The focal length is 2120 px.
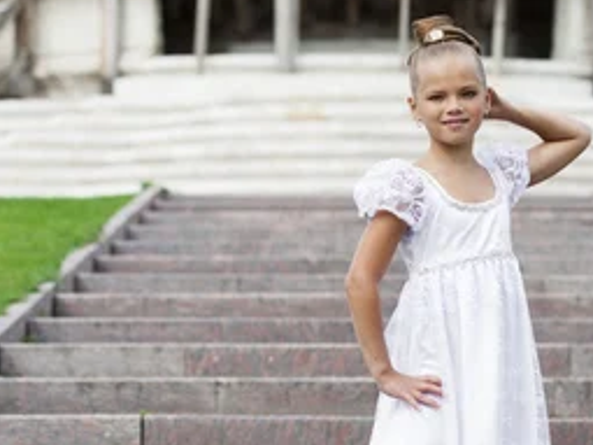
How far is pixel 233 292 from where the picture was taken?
13.8 meters

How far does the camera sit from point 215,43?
28.5 metres

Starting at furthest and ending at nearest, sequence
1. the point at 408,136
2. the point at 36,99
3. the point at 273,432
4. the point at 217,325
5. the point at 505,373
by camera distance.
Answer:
the point at 36,99 > the point at 408,136 > the point at 217,325 > the point at 273,432 > the point at 505,373

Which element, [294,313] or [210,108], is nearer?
[294,313]

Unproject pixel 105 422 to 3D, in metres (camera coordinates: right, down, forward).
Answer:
(-0.89, 0.93, 9.91)

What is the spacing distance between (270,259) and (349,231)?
1.79 metres

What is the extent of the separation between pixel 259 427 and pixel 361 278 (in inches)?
156

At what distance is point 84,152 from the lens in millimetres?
23086

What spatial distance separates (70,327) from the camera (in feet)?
41.0

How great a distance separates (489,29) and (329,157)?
298 inches

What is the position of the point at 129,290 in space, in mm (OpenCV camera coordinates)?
(-1094, 443, 13970)

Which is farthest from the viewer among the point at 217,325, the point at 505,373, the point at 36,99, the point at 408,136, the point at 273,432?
the point at 36,99

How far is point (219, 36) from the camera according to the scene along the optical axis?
28.6m

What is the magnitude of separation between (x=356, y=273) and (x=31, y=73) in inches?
892

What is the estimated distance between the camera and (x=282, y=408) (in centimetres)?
1052

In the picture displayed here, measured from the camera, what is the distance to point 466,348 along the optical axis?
5.95 meters

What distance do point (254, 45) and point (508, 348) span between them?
2262 cm

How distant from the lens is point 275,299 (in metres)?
13.0

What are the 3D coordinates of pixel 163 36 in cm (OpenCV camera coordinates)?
(-174, -245, 2828)

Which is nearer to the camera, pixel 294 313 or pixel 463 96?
pixel 463 96

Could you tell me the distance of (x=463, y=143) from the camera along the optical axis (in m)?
6.06

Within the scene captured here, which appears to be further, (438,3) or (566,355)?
(438,3)

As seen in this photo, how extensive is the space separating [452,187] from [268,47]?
2230cm
